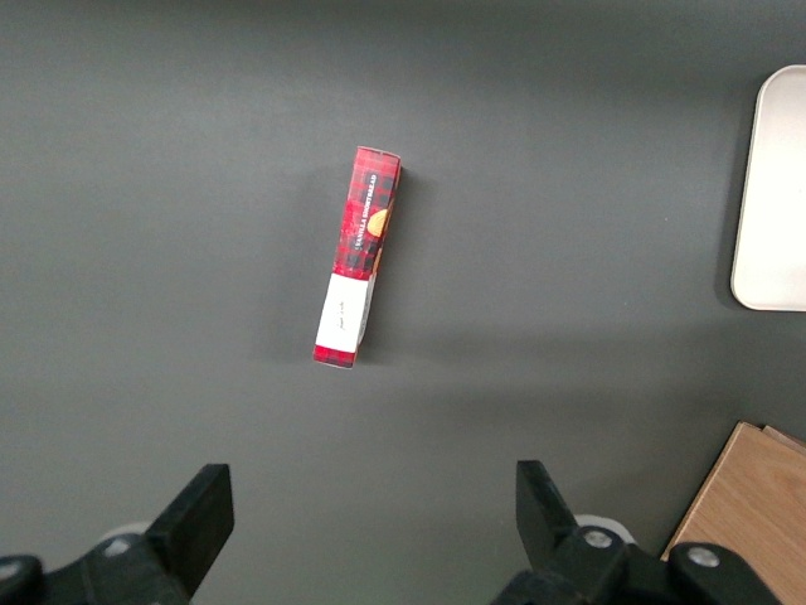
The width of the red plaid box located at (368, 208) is 41 mm.
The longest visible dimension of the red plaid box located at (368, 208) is 207 mm.
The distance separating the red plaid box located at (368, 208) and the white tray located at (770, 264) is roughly 460 mm.
